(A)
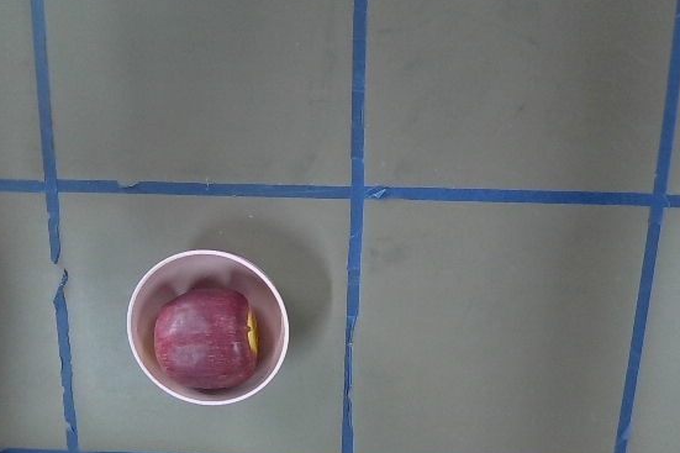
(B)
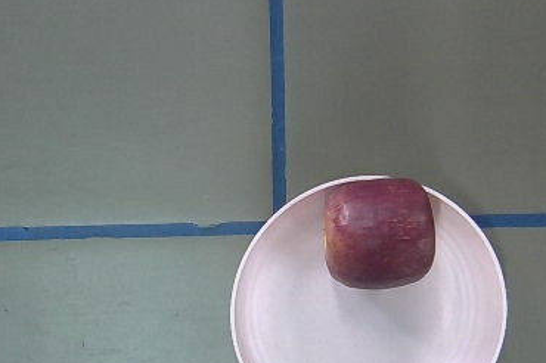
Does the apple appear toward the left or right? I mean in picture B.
right
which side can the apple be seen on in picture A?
left
